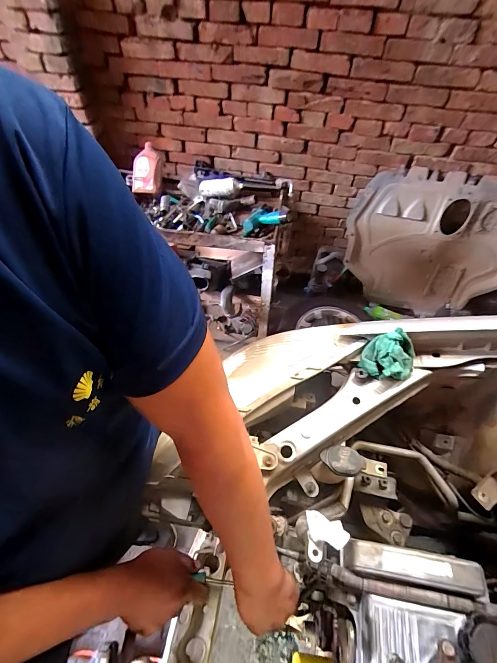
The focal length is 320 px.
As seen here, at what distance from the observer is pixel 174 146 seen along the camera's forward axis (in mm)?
1591

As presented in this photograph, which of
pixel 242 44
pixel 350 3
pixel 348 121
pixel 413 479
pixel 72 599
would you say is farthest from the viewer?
pixel 348 121

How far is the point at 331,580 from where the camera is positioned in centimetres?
45.7

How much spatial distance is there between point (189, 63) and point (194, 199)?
1.742 ft

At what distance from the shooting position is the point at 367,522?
0.57 m

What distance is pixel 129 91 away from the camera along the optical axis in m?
1.42

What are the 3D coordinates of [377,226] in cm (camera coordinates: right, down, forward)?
(66.4, -53.8, 163.4)

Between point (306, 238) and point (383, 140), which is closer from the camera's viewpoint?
point (383, 140)

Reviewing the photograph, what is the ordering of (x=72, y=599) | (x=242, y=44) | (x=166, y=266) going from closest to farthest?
(x=166, y=266) → (x=72, y=599) → (x=242, y=44)

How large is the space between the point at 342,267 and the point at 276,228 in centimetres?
73.8

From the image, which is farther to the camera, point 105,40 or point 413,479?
point 105,40

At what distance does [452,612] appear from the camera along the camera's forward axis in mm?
409

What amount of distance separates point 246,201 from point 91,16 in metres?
0.89

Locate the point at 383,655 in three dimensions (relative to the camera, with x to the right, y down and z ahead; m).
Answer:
(0.167, 0.403, 0.396)

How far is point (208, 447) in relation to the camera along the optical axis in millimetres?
323

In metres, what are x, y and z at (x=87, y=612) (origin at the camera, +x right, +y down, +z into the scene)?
(-0.198, 0.347, 0.394)

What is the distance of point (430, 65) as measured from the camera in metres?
1.17

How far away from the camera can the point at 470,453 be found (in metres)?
0.57

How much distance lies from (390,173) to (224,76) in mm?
826

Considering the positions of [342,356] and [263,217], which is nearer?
[342,356]

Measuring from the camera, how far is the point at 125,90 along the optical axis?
1.42 metres

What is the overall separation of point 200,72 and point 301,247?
97.7cm

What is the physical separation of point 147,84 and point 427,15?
107.9 centimetres
